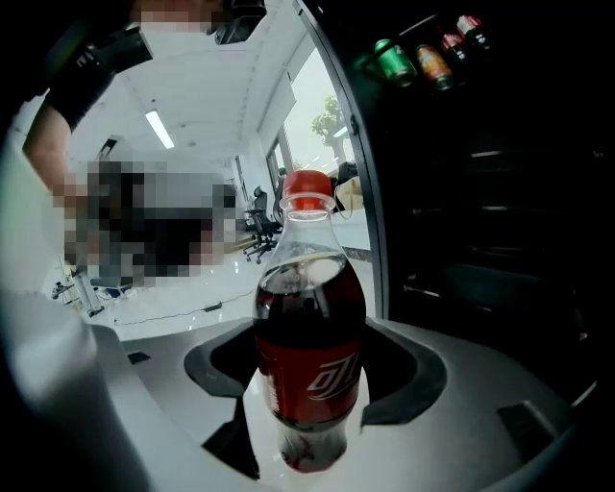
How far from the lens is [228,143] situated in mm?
3033

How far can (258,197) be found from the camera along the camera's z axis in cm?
277.1

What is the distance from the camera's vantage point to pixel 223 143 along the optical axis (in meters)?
2.953

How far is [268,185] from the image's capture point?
3017 mm

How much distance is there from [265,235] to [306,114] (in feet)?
6.043

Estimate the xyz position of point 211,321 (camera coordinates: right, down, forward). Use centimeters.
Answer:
(-55.8, 43.9, 68.7)

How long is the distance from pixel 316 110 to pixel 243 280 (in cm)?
198.2

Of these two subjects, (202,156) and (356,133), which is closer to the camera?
(356,133)

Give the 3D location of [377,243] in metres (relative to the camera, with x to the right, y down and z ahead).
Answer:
(0.118, -0.003, 0.239)

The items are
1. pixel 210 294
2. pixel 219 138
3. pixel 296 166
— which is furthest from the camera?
pixel 219 138

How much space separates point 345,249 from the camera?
120.8cm

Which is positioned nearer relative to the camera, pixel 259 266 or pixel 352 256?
pixel 352 256

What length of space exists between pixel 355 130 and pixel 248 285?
3.889 ft

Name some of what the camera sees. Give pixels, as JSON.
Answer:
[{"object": "soda bottle", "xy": [308, 316]}]

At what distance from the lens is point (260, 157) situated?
285.6 cm

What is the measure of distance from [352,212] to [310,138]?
1.294 metres

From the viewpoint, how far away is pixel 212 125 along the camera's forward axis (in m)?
2.233

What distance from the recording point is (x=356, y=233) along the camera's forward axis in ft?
3.379
